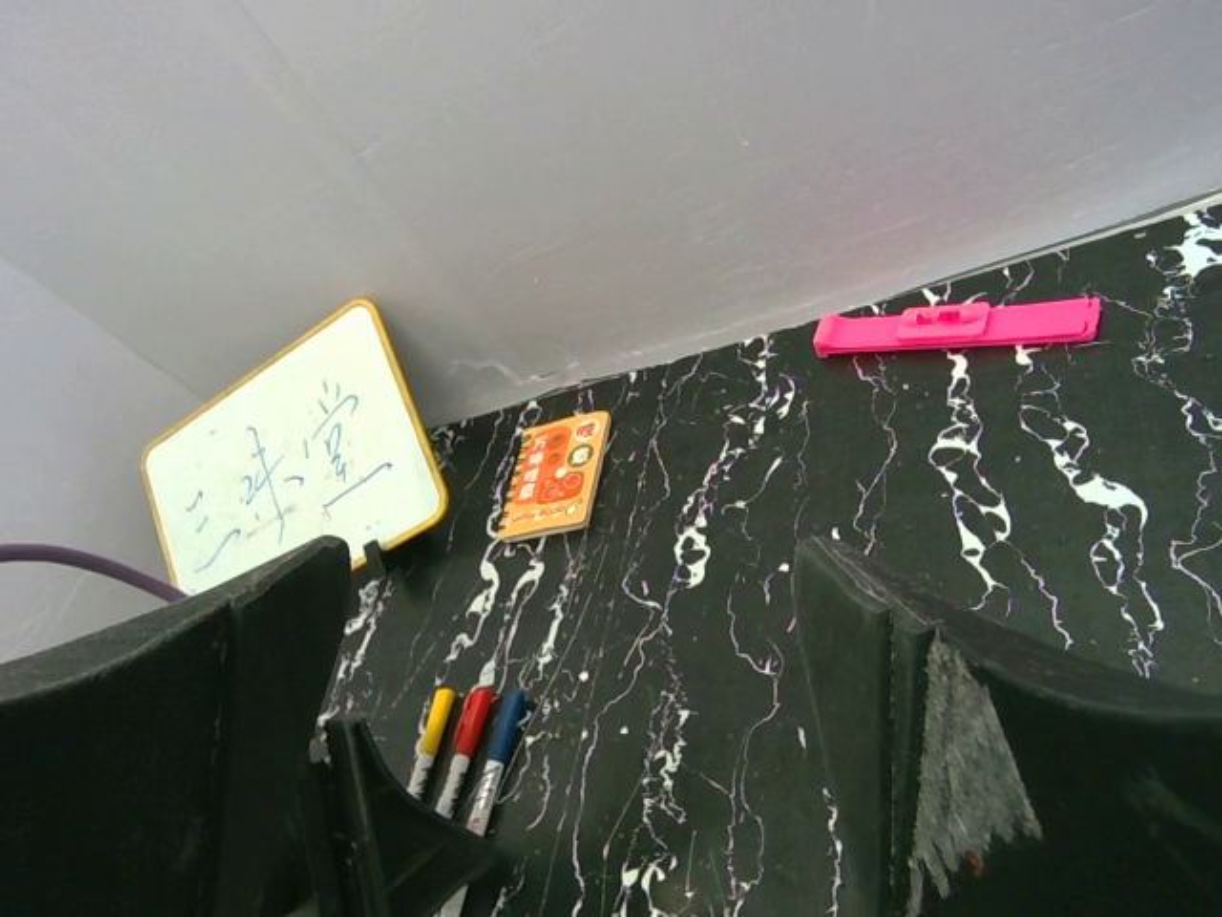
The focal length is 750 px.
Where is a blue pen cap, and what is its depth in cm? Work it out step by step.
Position in the image: (516, 702)
Edges: (498, 760), (519, 690)
Size in the image = sqrt((519 - 498)**2 + (760 - 690)**2) = 73 px
Actual size ~ 4.2 cm
Distance from the camera = focal length * actual size / size in the image = 750 * 4.2 / 73 = 43.2 cm
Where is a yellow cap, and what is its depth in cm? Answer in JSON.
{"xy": [443, 698], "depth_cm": 49.0}
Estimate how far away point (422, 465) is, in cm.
59.8
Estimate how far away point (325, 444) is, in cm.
63.9
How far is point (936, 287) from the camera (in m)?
0.48
